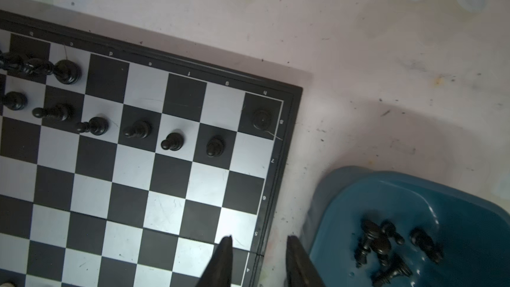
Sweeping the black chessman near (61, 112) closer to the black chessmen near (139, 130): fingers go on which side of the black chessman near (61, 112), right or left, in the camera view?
left
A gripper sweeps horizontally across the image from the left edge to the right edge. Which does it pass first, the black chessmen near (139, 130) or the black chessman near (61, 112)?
the black chessman
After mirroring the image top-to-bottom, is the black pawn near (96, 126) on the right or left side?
left
